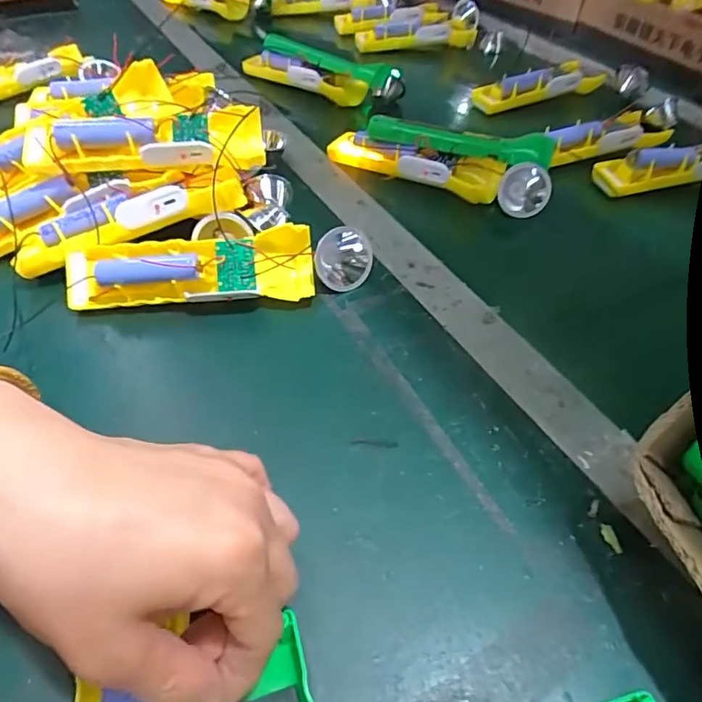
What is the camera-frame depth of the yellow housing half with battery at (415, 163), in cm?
48.5
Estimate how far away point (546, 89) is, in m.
0.61
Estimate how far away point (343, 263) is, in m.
0.35
